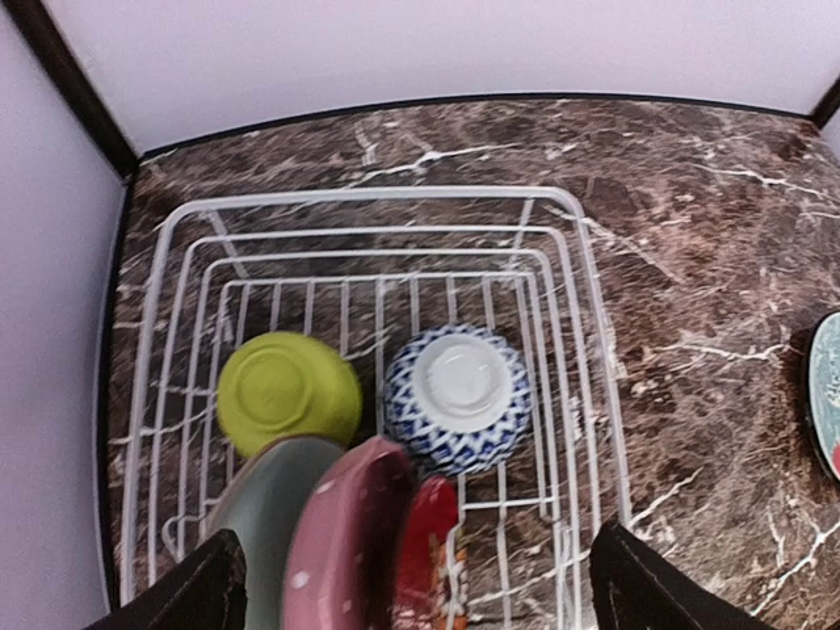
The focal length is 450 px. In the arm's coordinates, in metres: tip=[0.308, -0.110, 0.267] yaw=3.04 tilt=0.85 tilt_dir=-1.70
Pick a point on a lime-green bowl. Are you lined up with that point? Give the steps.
Lime-green bowl: pixel (286, 386)
Spot straight below the gripper: (412, 532)
Error right in the image ≈ -0.083 m
Error up in the image ≈ 0.092 m
Image right, in the arm's axes = (cos(yaw), sin(yaw)) = (cos(3.04), sin(3.04)) = (-0.995, 0.101)
Image up, in the arm's axes = (-sin(yaw), cos(yaw)) = (-0.101, -0.995)
Move = error right × image right + error up × image up = -0.083 × (-0.995, 0.101) + 0.092 × (-0.101, -0.995) = (0.073, -0.100) m
Target = tip + move = (0.308, -0.110) + (0.073, -0.100) = (0.381, -0.210) m
Distance to move = √(0.073² + (-0.100)²) = 0.124 m
Lined up (within 0.02 m)? 0.124 ≥ 0.02, so no
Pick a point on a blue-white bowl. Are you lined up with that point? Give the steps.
Blue-white bowl: pixel (456, 383)
Spot straight below the gripper: (412, 532)
Error right in the image ≈ 0.030 m
Error up in the image ≈ 0.092 m
Image right, in the arm's axes = (cos(yaw), sin(yaw)) = (cos(3.04), sin(3.04)) = (-0.995, 0.101)
Image up, in the arm's axes = (-sin(yaw), cos(yaw)) = (-0.101, -0.995)
Move = error right × image right + error up × image up = 0.030 × (-0.995, 0.101) + 0.092 × (-0.101, -0.995) = (-0.039, -0.089) m
Target = tip + move = (0.308, -0.110) + (-0.039, -0.089) = (0.269, -0.199) m
Distance to move = √((-0.039)² + (-0.089)²) = 0.097 m
Lined up (within 0.02 m)? 0.097 ≥ 0.02, so no
